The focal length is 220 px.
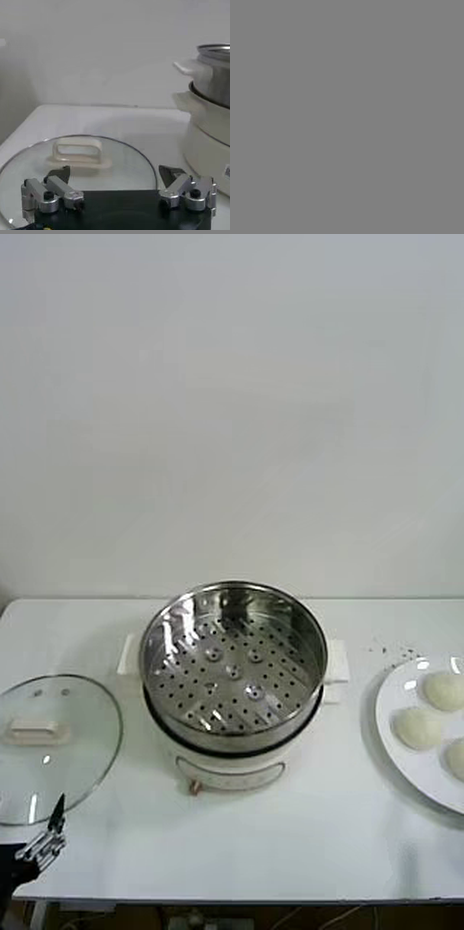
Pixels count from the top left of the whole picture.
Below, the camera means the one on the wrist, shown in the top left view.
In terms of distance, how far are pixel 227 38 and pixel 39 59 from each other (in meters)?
0.562

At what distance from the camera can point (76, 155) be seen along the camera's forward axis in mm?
383

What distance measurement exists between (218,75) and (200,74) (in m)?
0.029

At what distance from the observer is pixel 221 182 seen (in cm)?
35.4

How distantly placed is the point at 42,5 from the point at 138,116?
423 mm

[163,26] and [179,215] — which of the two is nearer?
[179,215]

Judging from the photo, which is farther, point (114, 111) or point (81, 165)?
point (114, 111)

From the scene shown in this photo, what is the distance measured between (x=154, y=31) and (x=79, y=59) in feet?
0.777

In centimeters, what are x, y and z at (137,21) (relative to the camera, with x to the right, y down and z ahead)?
(6.4, -26.6, 63.8)

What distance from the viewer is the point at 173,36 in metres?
0.653

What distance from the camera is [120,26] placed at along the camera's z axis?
2.108 ft

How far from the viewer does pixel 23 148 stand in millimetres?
474

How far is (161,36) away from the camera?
2.142ft

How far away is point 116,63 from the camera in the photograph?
2.238ft

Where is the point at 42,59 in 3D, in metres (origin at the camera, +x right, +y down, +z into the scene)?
(-0.227, -0.174, 0.675)

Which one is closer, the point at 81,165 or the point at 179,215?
the point at 179,215

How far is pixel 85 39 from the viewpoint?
2.148ft
